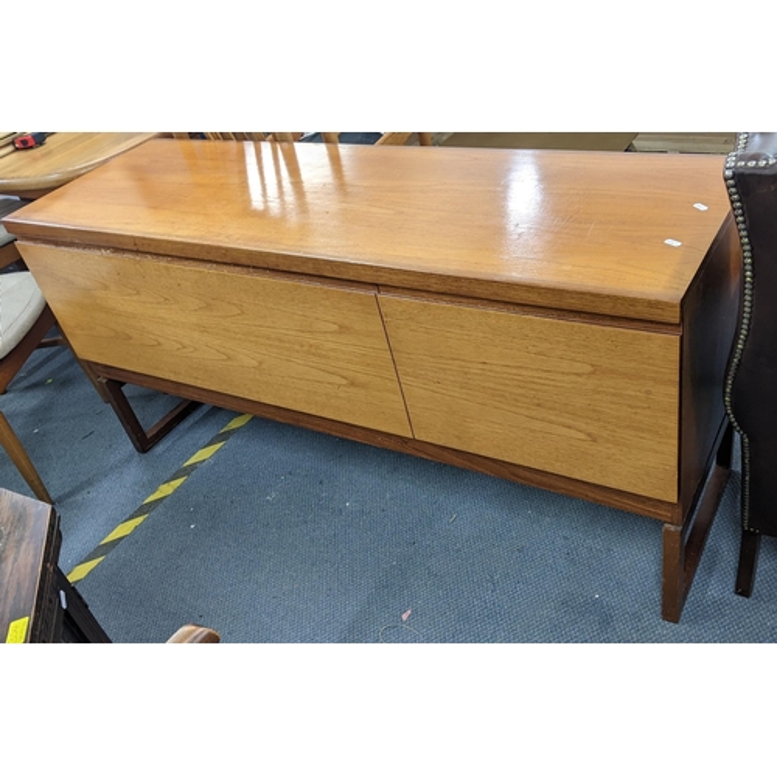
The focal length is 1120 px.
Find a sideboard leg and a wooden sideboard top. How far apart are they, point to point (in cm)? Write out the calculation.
Sideboard leg: at (692, 535), depth ~ 232.7 cm
Wooden sideboard top: at (409, 219), depth ~ 214.3 cm
Gap in the image plane ~ 86.0 cm
Depth gap = 232.7 - 214.3 = 18.4 cm
Distance = sqrt(gap in the image plane**2 + depth gap**2) = sqrt(86.0**2 + 18.4**2) = 87.9 cm
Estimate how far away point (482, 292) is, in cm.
194.2
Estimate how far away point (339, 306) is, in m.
2.147
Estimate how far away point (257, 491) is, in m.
2.777
